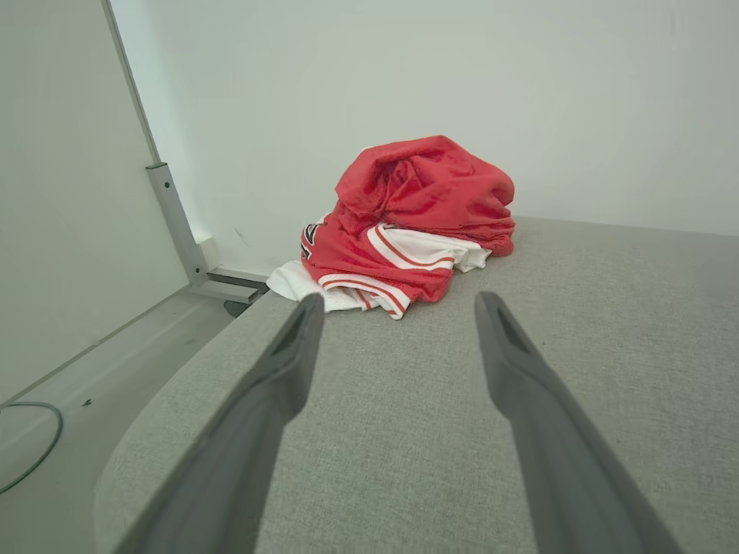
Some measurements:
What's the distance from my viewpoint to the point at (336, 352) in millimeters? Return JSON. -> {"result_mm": 308}
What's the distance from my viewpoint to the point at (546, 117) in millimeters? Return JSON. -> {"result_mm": 598}
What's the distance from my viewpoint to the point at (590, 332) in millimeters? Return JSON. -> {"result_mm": 279}
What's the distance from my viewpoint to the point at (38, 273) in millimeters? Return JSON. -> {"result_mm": 705}
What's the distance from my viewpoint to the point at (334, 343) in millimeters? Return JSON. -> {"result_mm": 318}
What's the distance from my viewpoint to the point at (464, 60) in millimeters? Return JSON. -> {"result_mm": 615}
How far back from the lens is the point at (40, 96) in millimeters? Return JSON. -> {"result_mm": 665}
